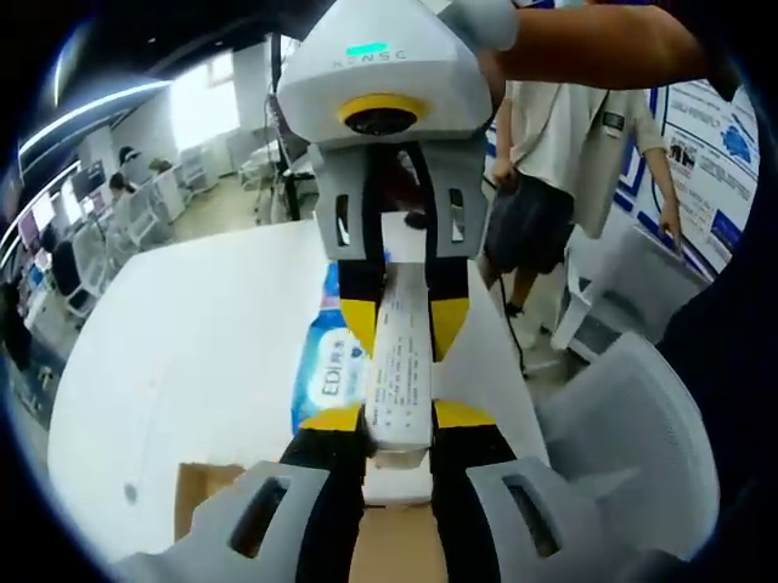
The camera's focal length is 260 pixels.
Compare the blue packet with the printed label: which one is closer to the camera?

printed label

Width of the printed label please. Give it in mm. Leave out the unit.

29

